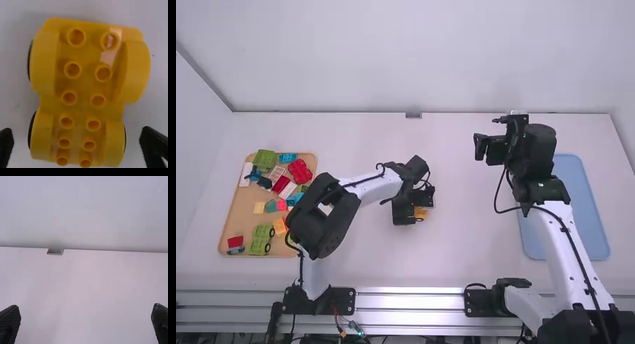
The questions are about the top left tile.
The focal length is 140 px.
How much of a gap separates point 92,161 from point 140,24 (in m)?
0.093

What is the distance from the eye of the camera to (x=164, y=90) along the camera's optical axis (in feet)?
0.345

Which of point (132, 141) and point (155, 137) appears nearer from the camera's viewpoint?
point (155, 137)

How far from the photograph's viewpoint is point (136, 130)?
11.7 centimetres

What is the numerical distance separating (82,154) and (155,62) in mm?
79

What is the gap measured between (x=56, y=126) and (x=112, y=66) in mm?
47

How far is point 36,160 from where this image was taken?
0.124m

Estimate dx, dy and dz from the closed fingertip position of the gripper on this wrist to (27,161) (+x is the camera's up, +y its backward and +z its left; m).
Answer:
(-0.038, -0.030, 0.048)

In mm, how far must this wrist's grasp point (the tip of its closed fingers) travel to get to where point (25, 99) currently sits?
47

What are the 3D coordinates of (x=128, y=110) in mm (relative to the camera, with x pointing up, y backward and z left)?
(-21, -110, -35)

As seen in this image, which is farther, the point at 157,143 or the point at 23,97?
the point at 23,97

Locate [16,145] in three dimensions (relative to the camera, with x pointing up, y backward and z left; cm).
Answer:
(-5.5, -11.8, 6.0)

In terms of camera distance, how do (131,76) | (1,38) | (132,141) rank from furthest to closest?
(132,141), (1,38), (131,76)

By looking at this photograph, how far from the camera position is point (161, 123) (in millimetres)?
116

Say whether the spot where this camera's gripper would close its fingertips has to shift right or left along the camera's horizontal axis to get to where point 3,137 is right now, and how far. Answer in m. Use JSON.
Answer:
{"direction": "left", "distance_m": 0.045}

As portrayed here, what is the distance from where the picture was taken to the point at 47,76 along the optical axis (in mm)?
63

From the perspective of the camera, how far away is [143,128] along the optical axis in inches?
3.69

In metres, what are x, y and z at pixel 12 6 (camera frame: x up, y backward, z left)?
(0.047, -0.080, 0.043)

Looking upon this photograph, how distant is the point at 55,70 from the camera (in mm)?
65

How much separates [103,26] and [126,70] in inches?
1.01

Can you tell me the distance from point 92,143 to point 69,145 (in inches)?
0.54

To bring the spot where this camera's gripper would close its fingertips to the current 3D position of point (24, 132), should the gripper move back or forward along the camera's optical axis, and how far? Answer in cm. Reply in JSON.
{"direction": "forward", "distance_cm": 1.9}

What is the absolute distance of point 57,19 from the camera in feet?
0.230

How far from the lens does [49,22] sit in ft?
0.227

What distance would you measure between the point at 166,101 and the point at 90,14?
0.282ft

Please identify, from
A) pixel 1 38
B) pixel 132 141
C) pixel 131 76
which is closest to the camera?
pixel 131 76

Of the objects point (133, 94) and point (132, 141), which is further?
point (132, 141)
